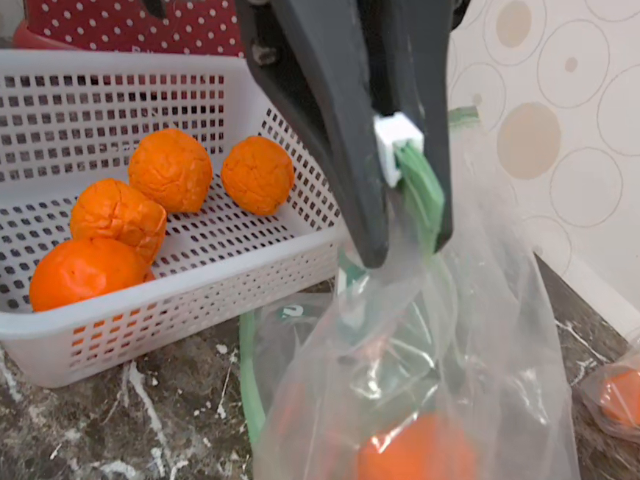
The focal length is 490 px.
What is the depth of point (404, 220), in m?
0.106
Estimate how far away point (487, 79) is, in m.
0.773
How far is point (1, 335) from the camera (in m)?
0.235
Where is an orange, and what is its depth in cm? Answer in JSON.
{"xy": [258, 172], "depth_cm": 49.0}
